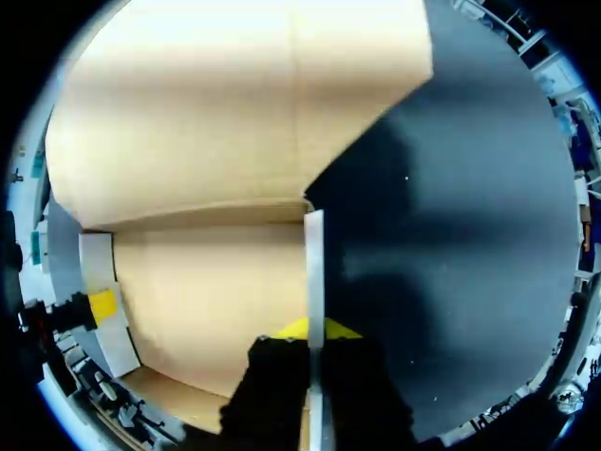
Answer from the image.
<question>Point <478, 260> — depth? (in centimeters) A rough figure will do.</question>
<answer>9 cm.</answer>
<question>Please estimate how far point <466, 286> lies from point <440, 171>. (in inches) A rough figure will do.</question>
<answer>3 in.</answer>
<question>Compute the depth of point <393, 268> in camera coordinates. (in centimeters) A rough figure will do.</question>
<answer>10 cm.</answer>
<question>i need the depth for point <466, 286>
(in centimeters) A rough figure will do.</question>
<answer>9 cm.</answer>
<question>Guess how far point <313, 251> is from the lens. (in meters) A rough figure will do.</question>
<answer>0.08 m.</answer>
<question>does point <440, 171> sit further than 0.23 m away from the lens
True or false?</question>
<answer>False.</answer>
